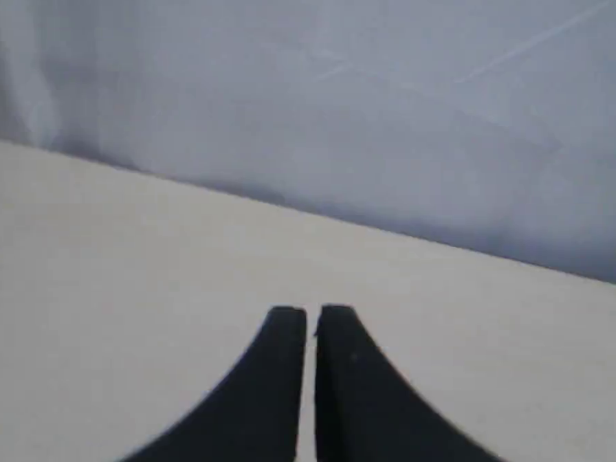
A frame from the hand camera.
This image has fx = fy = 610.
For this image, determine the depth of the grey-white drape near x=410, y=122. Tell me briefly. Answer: 72.0 cm, roughly.
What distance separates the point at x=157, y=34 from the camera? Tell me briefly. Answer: 74.6 cm.
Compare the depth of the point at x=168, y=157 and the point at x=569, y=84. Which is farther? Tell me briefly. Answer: The point at x=168, y=157, by depth.
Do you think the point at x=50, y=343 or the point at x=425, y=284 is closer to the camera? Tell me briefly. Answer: That would be the point at x=50, y=343.
